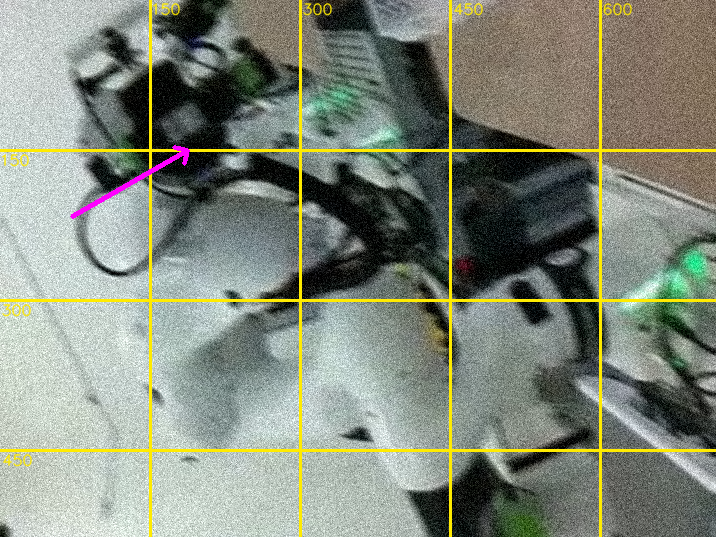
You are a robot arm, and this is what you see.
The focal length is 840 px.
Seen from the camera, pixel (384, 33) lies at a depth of 901 millimetres.
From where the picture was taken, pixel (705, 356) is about 898 millimetres away.
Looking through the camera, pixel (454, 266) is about 2033 millimetres away.
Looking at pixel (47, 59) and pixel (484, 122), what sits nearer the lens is pixel (484, 122).
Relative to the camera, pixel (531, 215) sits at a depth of 2103 millimetres.
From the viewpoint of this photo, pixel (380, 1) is 908 millimetres away.
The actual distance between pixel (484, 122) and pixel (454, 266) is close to 1093 millimetres.
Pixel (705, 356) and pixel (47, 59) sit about 3955 millimetres from each other.
